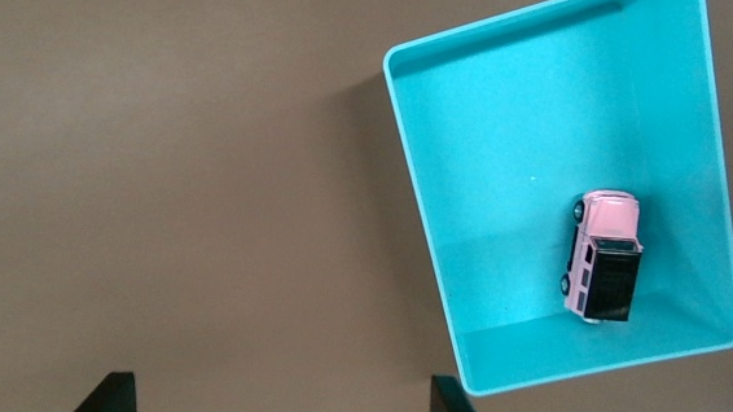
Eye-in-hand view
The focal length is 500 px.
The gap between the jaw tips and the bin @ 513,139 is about 40 cm.
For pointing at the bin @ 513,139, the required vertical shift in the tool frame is up.
